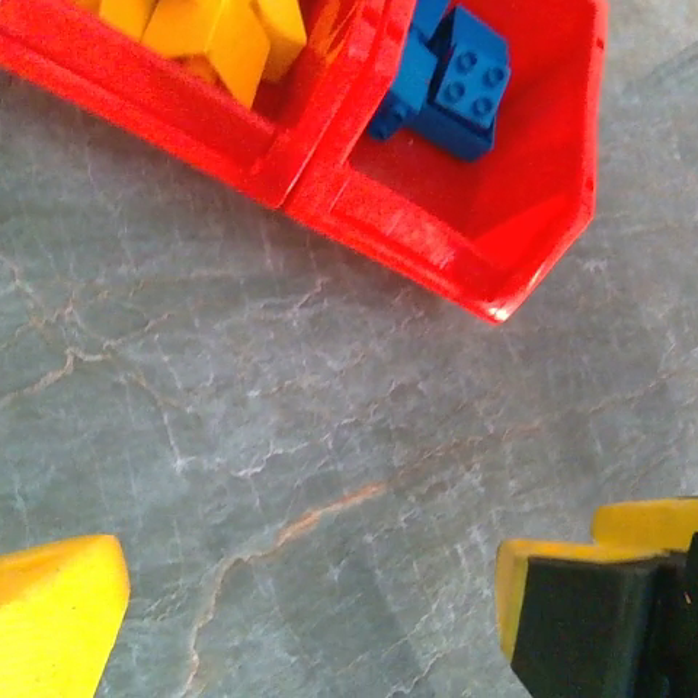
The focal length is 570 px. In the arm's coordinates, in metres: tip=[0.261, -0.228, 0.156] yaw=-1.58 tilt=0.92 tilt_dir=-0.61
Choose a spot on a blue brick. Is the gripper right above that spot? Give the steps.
Blue brick: at (406, 98)
Going straight down, the gripper lands at: (167, 532)
Error right in the image ≈ 0.078 m
Error up in the image ≈ 0.193 m
Image right, in the arm's axes = (cos(yaw), sin(yaw)) = (cos(-1.58), sin(-1.58)) = (-0.009, -1.000)
Image up, in the arm's axes = (-sin(yaw), cos(yaw)) = (1.000, -0.009)
Move = error right × image right + error up × image up = 0.078 × (-0.009, -1.000) + 0.193 × (1.000, -0.009) = (0.192, -0.080) m
Target = tip + move = (0.261, -0.228) + (0.192, -0.080) = (0.453, -0.308) m
Length of the move = √(0.192² + (-0.080)²) = 0.208 m
Lined up (within 0.02 m)? 0.208 ≥ 0.02, so no
